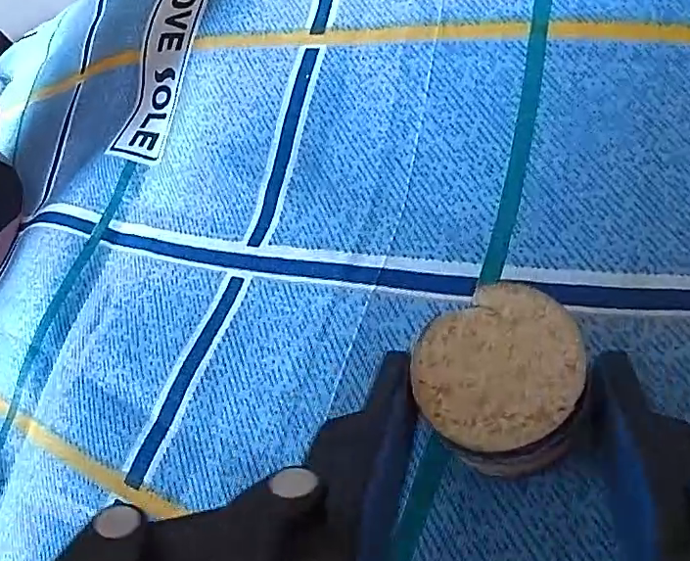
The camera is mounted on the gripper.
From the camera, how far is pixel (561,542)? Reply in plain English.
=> The camera sees pixel (561,542) at a depth of 10.6cm.
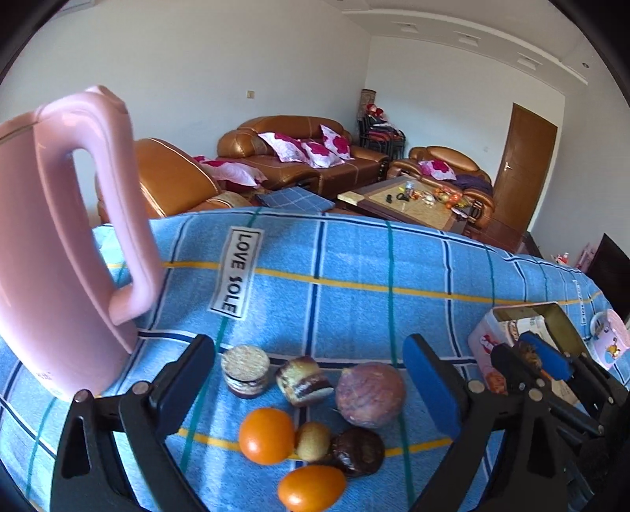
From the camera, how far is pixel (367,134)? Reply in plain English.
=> The camera sees pixel (367,134) at a depth of 329.0cm.
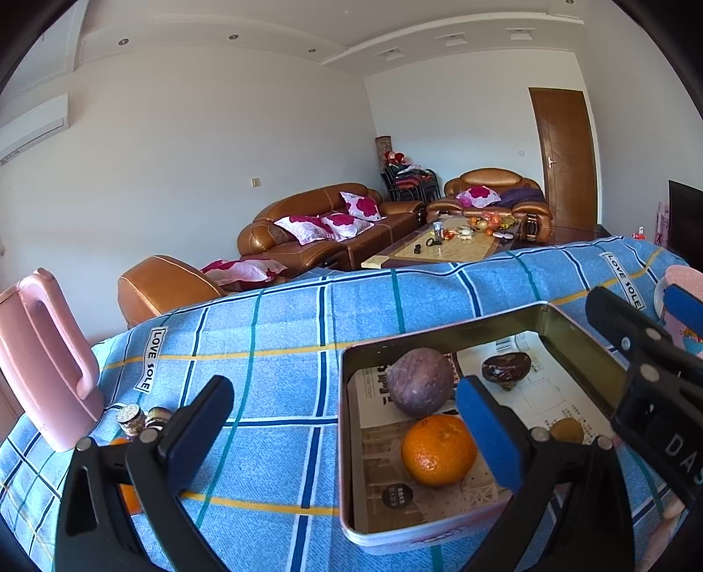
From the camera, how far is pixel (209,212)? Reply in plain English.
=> The camera sees pixel (209,212) at a depth of 211.7cm.
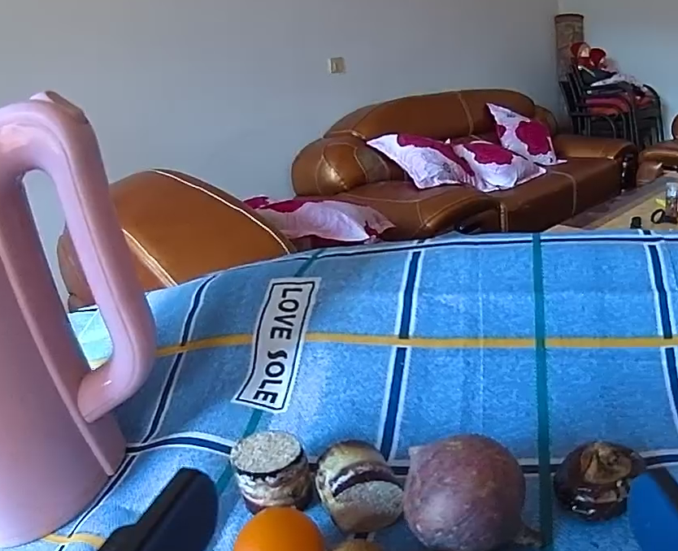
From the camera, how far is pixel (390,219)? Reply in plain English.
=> The camera sees pixel (390,219) at a depth of 190.4cm.
